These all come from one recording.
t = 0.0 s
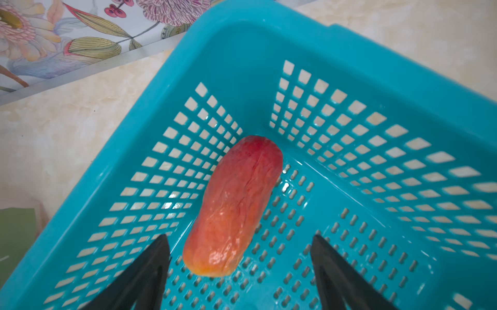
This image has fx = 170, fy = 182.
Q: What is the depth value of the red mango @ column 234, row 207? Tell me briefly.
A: Roughly 12.9 cm from the viewpoint.
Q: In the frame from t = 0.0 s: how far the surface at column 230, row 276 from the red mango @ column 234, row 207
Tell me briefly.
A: Approximately 8.2 cm.
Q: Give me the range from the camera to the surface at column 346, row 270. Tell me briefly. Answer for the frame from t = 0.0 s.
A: About 6.9 cm.
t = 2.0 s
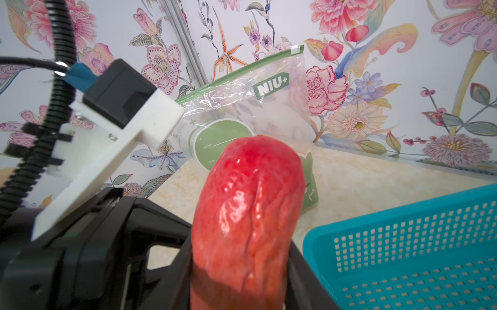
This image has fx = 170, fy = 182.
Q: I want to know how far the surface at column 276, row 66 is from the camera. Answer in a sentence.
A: The depth is 28.3 cm.
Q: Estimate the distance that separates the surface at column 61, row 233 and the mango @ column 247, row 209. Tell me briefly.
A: Roughly 9.1 cm.
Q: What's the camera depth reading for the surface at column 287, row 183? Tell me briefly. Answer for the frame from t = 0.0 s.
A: Approximately 16.8 cm.
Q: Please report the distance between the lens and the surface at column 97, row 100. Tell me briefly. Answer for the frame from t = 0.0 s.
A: 22.9 cm.
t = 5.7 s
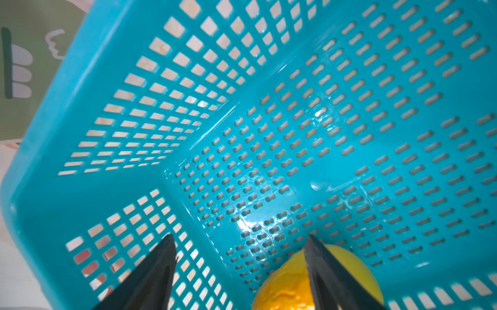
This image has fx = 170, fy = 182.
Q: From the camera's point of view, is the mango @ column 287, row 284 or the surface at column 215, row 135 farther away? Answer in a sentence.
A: The surface at column 215, row 135 is the farther one.
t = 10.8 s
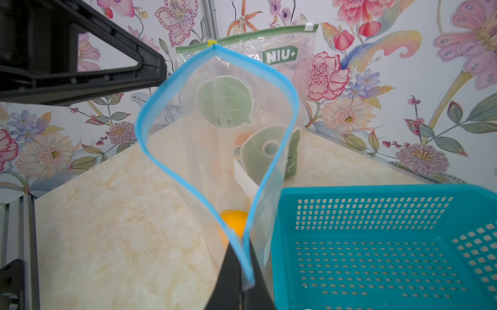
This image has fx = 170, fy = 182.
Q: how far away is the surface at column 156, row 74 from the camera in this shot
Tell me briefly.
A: 11.4 cm or so.
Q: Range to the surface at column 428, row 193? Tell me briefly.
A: 28.2 cm or so.
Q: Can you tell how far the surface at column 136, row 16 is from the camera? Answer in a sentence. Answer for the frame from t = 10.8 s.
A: That's 51.5 cm.
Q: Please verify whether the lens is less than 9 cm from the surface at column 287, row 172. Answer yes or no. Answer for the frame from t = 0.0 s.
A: No.
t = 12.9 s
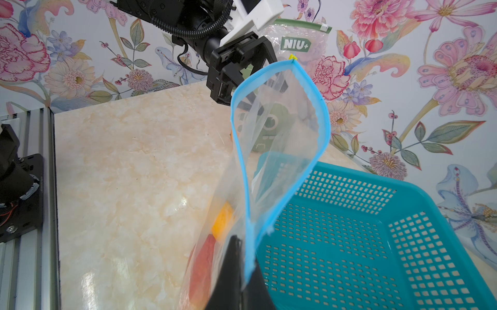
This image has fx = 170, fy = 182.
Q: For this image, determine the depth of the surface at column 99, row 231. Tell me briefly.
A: 34.1 cm from the camera.
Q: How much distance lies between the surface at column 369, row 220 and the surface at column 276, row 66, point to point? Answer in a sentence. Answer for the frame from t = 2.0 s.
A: It's about 25.6 cm.
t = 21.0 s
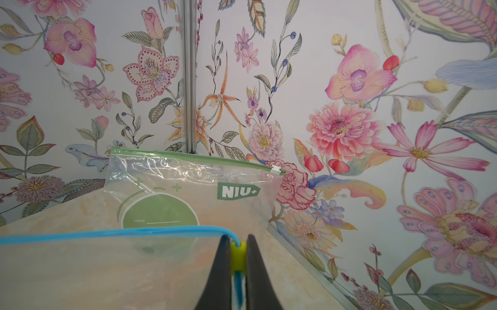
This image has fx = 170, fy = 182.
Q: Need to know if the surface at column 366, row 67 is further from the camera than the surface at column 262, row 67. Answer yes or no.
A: No.
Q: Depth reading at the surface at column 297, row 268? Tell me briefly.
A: 44.7 cm.
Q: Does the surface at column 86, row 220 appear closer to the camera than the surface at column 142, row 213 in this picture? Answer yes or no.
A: No.
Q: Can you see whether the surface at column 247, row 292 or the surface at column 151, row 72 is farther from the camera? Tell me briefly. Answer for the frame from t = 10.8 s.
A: The surface at column 151, row 72, I'd say.
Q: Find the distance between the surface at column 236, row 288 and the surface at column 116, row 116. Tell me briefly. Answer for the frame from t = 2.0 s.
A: Around 9.6 cm.
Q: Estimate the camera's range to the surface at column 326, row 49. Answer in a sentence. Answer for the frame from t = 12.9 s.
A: I'd estimate 52.9 cm.
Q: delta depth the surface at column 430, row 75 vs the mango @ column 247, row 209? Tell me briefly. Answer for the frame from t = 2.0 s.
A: Around 26.0 cm deeper.
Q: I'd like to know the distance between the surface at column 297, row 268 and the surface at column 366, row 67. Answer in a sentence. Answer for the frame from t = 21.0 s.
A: It comes to 44.9 cm.
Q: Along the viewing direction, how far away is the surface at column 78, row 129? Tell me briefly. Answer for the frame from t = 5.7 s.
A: Looks like 9.2 cm.
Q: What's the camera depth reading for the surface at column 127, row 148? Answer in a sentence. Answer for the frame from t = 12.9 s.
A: It's 48.6 cm away.
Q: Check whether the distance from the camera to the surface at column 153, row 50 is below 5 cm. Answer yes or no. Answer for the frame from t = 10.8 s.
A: No.
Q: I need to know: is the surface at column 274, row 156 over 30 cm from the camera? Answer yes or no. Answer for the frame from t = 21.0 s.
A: Yes.
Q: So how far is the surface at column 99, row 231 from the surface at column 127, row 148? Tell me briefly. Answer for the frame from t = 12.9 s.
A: About 21.5 cm apart.
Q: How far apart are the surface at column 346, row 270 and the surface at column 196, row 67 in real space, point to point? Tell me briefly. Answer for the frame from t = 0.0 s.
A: Approximately 11.0 cm.
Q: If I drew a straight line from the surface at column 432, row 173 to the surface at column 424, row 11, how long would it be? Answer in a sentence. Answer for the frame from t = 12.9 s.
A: That's roughly 34.7 cm.
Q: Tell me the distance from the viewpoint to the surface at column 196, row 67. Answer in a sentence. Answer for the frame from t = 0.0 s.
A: It's about 9.2 cm away.
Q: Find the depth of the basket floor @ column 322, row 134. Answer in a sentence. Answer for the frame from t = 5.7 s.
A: Its depth is about 14.1 cm.
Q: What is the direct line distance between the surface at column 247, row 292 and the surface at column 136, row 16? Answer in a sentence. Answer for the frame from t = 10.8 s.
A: That's roughly 69.2 cm.
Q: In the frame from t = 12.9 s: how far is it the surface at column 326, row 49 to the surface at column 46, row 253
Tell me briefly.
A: About 79.1 cm.
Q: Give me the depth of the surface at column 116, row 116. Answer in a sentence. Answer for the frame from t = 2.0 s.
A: The surface at column 116, row 116 sits about 9.3 cm away.
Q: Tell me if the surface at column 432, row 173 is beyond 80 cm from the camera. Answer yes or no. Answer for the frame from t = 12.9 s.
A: No.
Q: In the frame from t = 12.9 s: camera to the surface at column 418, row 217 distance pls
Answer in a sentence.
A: It's roughly 35.0 cm from the lens.
